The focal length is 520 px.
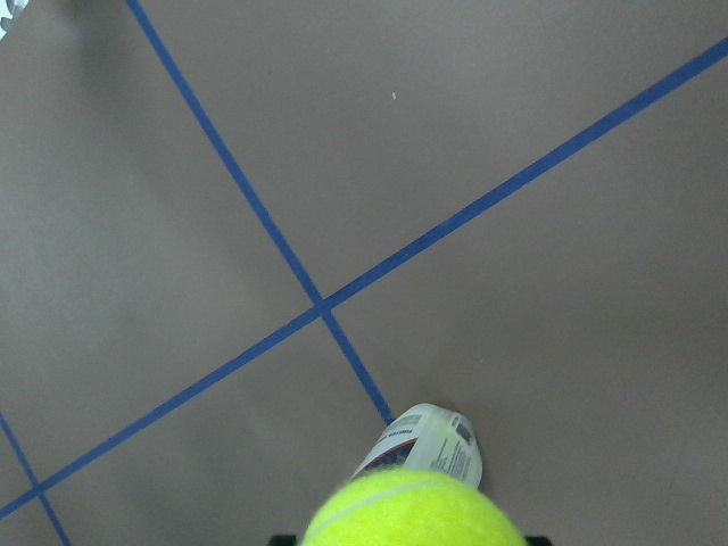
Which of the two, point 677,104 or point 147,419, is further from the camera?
point 147,419

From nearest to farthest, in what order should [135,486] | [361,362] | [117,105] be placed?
[361,362] < [117,105] < [135,486]

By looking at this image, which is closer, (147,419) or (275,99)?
(275,99)

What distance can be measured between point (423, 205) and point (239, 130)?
172mm

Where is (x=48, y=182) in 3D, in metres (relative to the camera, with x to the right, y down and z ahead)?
(-0.312, -0.087, 0.517)

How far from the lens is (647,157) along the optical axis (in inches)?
13.72

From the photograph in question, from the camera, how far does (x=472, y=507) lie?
0.138 meters

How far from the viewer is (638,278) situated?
35.6 centimetres

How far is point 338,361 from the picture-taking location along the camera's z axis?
0.434 m

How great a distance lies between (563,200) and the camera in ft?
1.206

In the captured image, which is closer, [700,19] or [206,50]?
[700,19]

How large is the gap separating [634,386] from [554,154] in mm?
170

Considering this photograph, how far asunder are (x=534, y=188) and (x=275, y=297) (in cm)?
22.5

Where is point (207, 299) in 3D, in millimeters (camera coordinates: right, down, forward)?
(-140, 26, 470)

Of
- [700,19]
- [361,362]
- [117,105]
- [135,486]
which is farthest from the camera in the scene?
[135,486]

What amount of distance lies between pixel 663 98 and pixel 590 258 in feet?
0.373

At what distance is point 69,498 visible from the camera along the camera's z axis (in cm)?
54.9

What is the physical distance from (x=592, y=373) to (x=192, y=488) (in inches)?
14.58

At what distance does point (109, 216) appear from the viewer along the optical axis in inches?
19.56

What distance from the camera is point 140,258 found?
48.9 cm

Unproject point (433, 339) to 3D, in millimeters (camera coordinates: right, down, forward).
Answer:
(54, 53, 406)

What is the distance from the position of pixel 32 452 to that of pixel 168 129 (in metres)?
0.380

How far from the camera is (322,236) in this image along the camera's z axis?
42.9 centimetres
